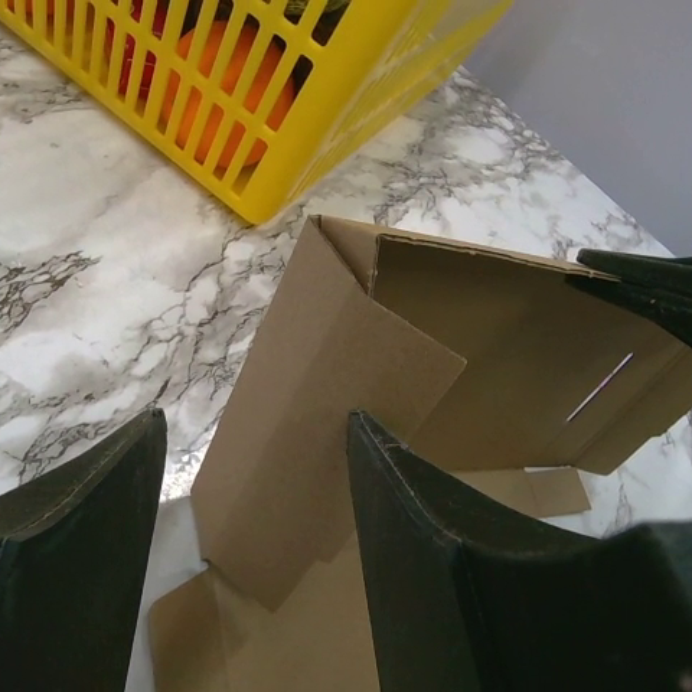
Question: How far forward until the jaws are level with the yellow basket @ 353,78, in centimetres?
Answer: 16cm

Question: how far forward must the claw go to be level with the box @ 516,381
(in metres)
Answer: 0.06m

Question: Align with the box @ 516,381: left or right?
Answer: right

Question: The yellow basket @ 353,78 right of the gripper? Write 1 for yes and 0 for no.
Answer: 1

